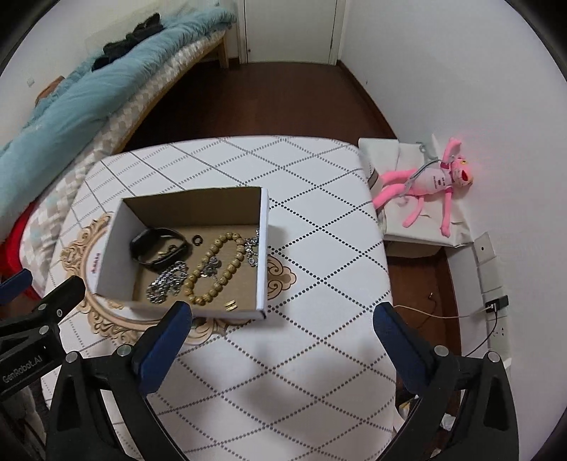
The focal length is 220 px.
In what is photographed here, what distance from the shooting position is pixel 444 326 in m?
0.59

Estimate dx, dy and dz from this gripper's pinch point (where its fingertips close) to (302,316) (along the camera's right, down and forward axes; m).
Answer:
(0.021, 0.044, 0.093)

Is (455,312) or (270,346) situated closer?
(270,346)

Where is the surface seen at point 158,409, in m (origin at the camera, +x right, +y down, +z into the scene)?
(-0.143, 0.194, 0.164)

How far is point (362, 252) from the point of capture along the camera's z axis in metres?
0.26

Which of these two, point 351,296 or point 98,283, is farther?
point 351,296

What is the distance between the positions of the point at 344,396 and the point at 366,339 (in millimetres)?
69

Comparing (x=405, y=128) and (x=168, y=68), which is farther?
(x=405, y=128)

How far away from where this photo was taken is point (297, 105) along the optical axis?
1151 millimetres

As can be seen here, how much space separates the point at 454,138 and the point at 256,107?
1067 millimetres

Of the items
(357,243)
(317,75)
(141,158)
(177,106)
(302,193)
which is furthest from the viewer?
(317,75)

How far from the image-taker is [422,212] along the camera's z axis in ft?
1.95

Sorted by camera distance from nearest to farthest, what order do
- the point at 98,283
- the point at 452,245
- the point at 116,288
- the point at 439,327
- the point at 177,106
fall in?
1. the point at 98,283
2. the point at 116,288
3. the point at 452,245
4. the point at 439,327
5. the point at 177,106

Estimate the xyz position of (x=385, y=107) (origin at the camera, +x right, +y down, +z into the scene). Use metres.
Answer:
(0.588, -0.761, 0.976)

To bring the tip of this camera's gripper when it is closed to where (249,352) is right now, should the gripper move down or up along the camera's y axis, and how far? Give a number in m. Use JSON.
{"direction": "down", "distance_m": 0.079}

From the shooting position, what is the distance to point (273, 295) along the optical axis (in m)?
0.23

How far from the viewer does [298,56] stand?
1.50 meters

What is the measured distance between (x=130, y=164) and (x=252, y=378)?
40.8 cm

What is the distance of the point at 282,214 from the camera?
0.912ft

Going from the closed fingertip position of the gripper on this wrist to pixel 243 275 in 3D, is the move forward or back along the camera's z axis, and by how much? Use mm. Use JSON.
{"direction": "forward", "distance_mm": 110}

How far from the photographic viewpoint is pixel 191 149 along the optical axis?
33.4 cm

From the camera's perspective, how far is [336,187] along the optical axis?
0.980ft

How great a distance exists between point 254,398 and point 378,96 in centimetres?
148.0

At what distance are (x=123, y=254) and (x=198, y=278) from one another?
0.325 ft

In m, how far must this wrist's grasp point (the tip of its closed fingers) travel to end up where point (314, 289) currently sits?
0.11

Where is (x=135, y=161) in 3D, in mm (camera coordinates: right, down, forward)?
(-278, -150, 326)

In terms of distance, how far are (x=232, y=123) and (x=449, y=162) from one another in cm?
104.4
